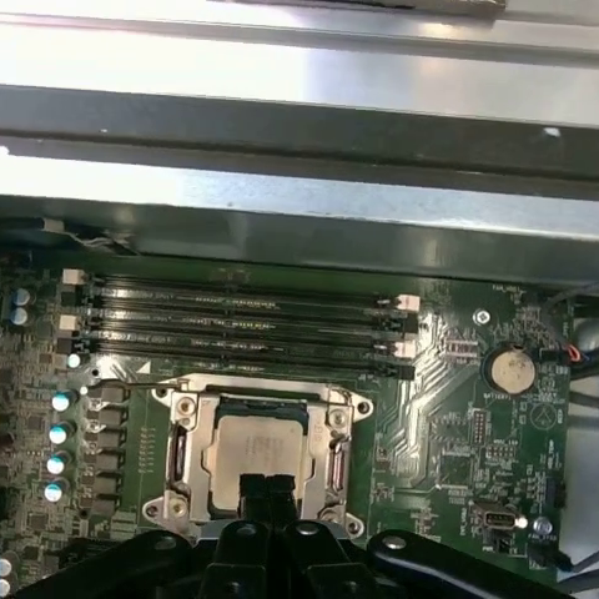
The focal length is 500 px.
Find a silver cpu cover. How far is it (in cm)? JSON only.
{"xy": [237, 424], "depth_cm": 22.3}
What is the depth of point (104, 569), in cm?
9.9
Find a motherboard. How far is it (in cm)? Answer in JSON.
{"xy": [92, 398], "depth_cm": 23.1}
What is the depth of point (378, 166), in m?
0.083
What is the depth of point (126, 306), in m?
0.230
